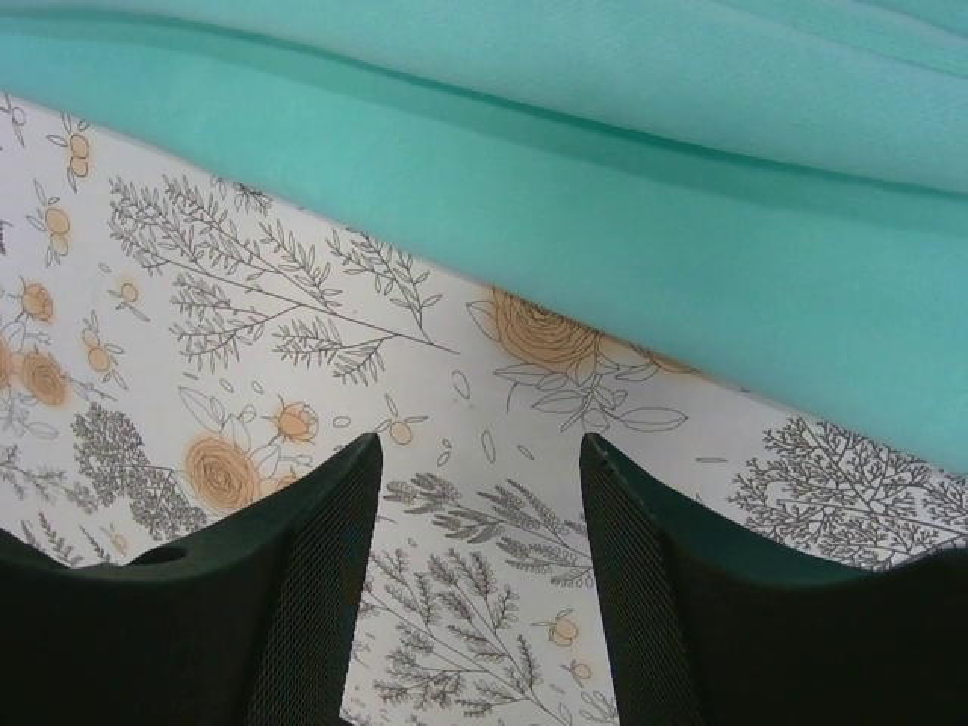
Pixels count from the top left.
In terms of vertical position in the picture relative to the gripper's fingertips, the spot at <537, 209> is further up.
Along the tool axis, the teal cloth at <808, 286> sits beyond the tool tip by 3.8 centimeters.
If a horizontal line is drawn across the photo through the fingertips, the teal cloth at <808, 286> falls above it.
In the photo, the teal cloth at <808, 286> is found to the right of the gripper.
